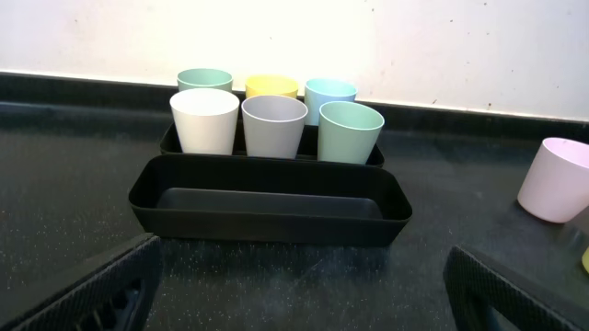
1. In top-left-origin pixel coordinates, would checking whether the y of the pink cup at x=553, y=197 exceeds the y of the yellow cup at x=262, y=84 return true? Return JSON.
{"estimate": "yes"}
2. Which has less clearance from the photo's top edge, the yellow cup at x=262, y=84 or the pink cup at x=553, y=197? Return JSON.
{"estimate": "the yellow cup"}
3. Which side, left or right, should the arm veer to deliberately nudge the black tray at x=205, y=197? Return JSON.
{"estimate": "left"}
4. Which side of the yellow cup at x=262, y=84, left or right from the camera's view, can a gripper come in from sideways with no risk of bumping the pink cup at x=553, y=197? Return JSON.
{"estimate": "left"}
5. For someone facing the camera, would it be right to tell them the pink cup at x=553, y=197 is on their right compared to the yellow cup at x=262, y=84? Return JSON.
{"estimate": "no"}
